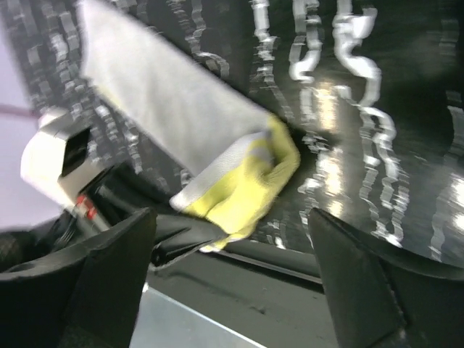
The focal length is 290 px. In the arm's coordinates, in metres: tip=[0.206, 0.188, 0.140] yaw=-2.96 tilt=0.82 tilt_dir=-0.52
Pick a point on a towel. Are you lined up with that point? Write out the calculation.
Towel: at (239, 154)
Where the gripper would land if it went straight down: (329, 155)
Offset right in the picture ≈ -0.062 m
Offset up in the picture ≈ 0.000 m
Picture right, in the arm's axes = (cos(yaw), sin(yaw)) = (cos(-2.96), sin(-2.96)) = (-0.984, -0.181)
Picture up, in the arm's axes = (-sin(yaw), cos(yaw)) = (0.181, -0.984)
Move = offset right · picture right + offset up · picture up = -0.062 · (-0.984, -0.181) + 0.000 · (0.181, -0.984) = (0.061, 0.011) m
Goal = tip + move = (0.206, 0.188) + (0.061, 0.011) = (0.267, 0.199) m
Length of the move = √(0.061² + 0.011²) = 0.062 m
Lined up (within 0.02 m)? 0.062 ≥ 0.02, so no
